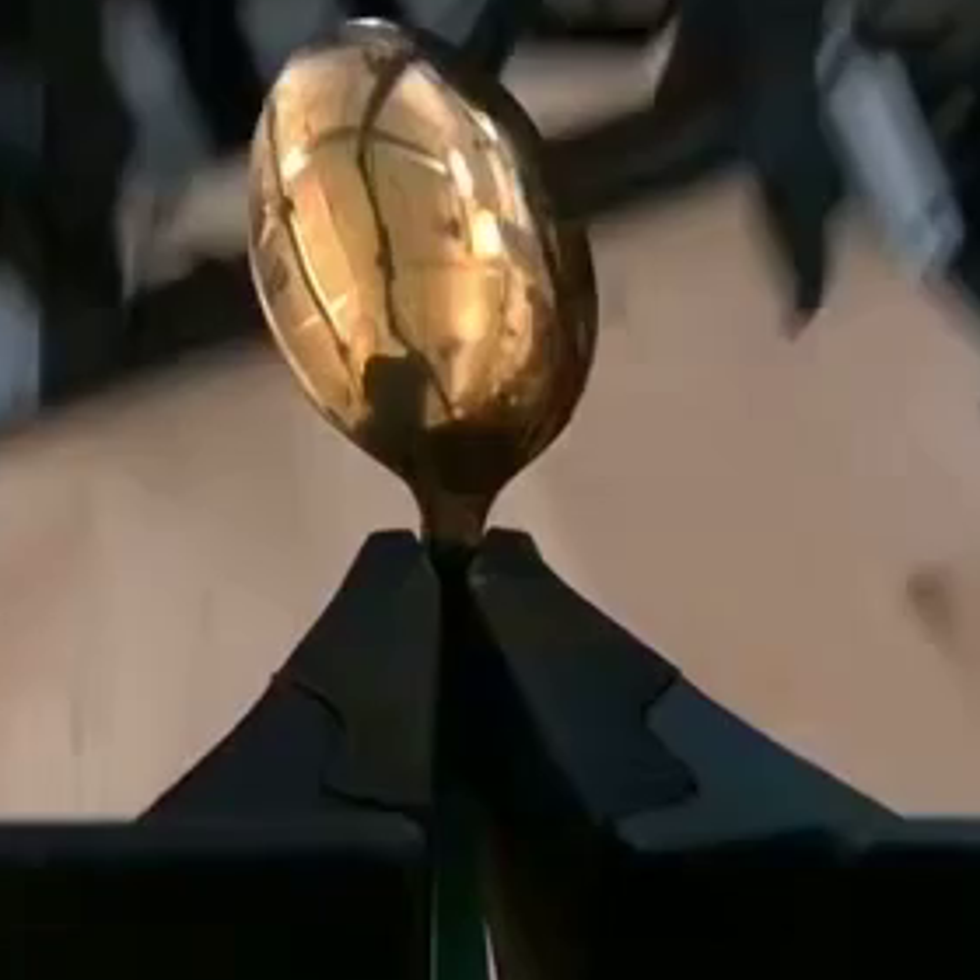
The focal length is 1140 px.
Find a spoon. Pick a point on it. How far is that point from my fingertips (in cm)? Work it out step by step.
Where the fingertips would meet: pixel (459, 589), depth ≈ 11.0 cm
Spoon: pixel (421, 267), depth ≈ 9.9 cm
Forward = object depth - fingertip depth = 9.9 - 11.0 = -1.1 cm
Right of the fingertips ≈ -0.4 cm
Down from the fingertips ≈ -3.0 cm
Straight-line distance = √(forward² + right² + down²) = √((-1.1)² + (-0.4)² + (-3.0)²) = 3.2 cm
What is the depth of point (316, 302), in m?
0.10
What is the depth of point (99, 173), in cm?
49.6
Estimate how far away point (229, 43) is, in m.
0.87
